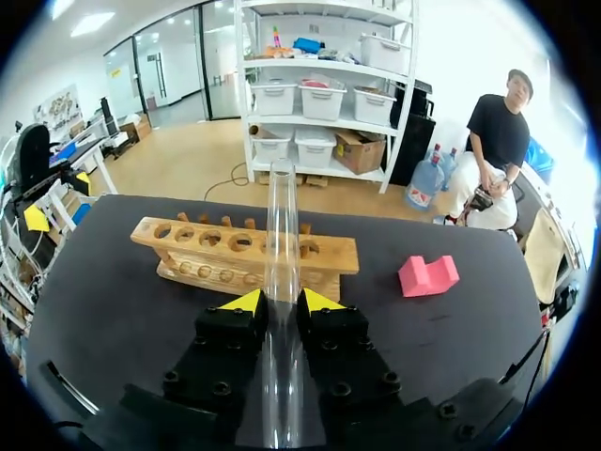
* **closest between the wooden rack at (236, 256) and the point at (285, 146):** the wooden rack at (236, 256)
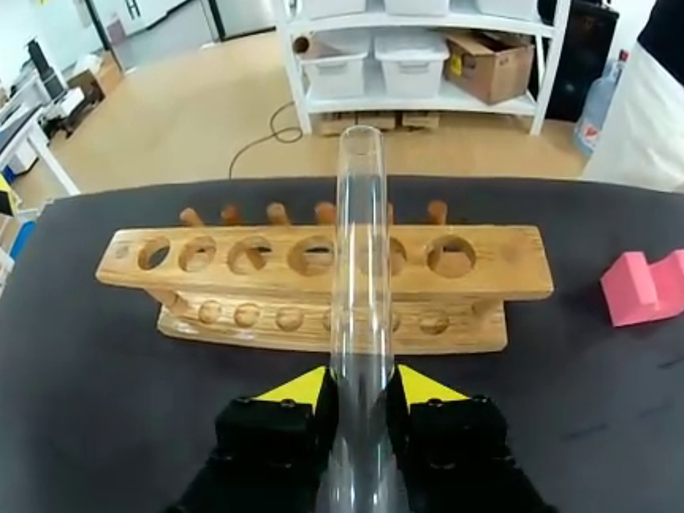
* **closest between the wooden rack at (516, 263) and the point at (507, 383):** the wooden rack at (516, 263)
